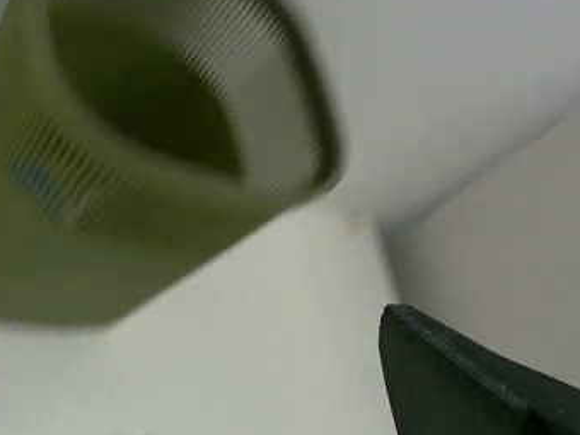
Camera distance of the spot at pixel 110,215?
About 17.1in.
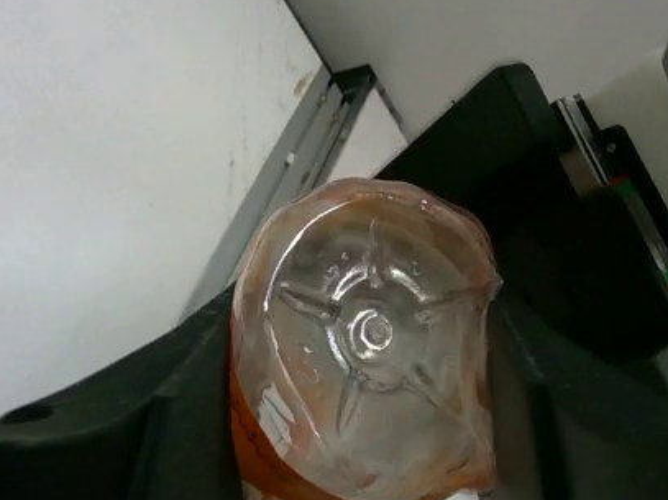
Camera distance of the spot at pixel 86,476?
About 2.6in.
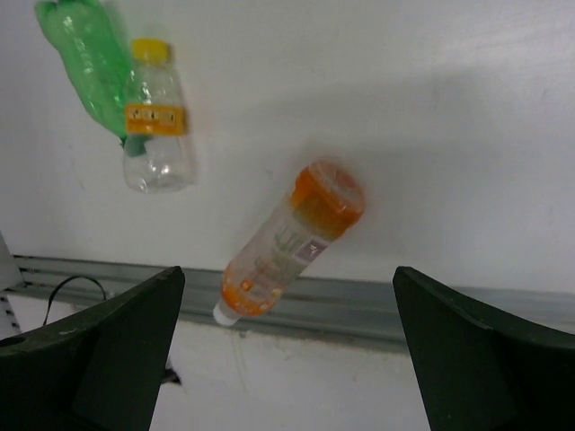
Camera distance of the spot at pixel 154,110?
About 13.2in.
